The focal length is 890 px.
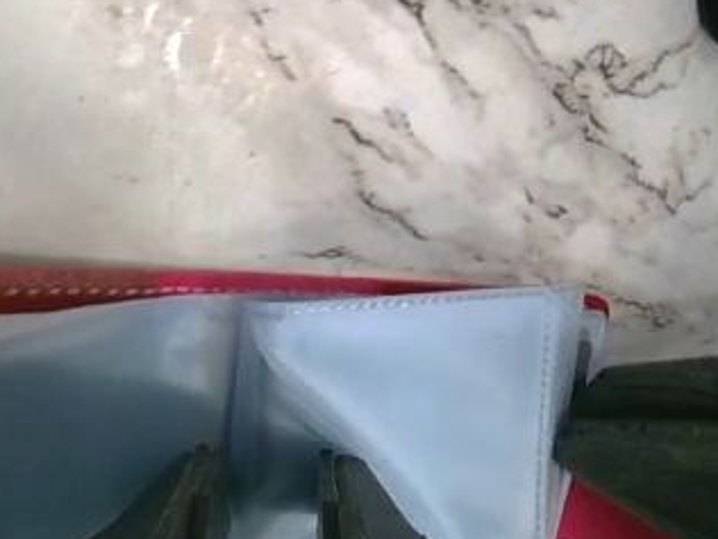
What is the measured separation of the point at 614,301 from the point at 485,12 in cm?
7.2

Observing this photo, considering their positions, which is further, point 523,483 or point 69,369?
point 523,483

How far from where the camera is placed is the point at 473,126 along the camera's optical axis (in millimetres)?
164

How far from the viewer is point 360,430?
14.8cm

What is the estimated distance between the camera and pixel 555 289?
0.164m

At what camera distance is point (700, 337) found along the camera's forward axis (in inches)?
8.49

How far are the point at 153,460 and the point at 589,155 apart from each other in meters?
0.102

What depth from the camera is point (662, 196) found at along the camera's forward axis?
7.63 inches

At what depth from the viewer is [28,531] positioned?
13.5 centimetres

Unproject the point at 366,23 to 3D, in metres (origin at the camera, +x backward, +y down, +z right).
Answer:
(-0.147, -0.039, 0.001)

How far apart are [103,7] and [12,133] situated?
0.021 metres

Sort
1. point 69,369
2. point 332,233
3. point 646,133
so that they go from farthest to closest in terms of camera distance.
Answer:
point 646,133, point 332,233, point 69,369

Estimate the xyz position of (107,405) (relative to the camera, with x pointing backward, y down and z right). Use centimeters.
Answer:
(-13.6, 2.1, -3.9)

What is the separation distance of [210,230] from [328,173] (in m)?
0.023

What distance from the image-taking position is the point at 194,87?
5.34 inches

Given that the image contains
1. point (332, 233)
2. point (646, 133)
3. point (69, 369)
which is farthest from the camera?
point (646, 133)

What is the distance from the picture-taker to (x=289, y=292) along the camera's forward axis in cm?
15.2

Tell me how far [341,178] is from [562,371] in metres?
0.054

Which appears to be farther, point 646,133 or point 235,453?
point 646,133

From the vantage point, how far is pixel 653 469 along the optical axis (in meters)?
0.154

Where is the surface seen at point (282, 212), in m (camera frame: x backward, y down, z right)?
(-0.149, -0.009, -0.013)
